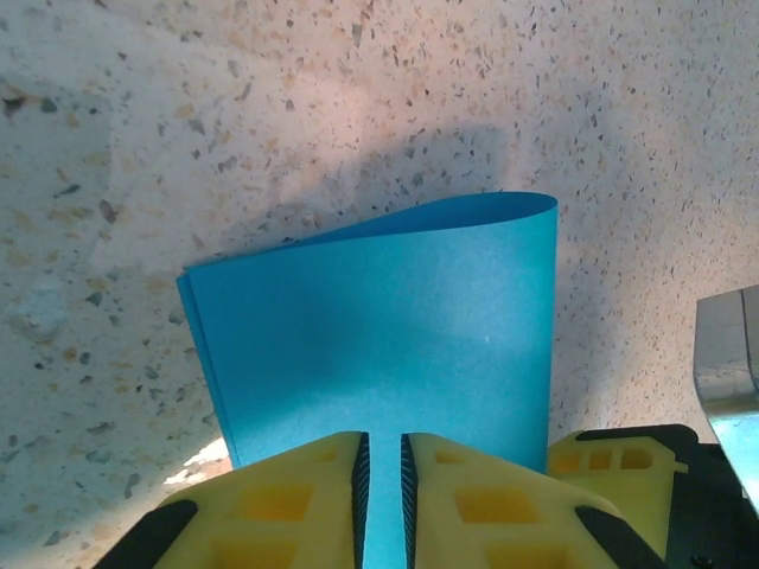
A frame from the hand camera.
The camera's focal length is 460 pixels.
Measured along the approach axis, the fingertips are short of the paper at 391,308 by 0.013 m.
The up/down move of the end effector in its own frame that lines it up with the paper at 391,308 is 0.026 m up.
Measured left/right from the fingertips, the paper at 391,308 sits 0.001 m to the right.
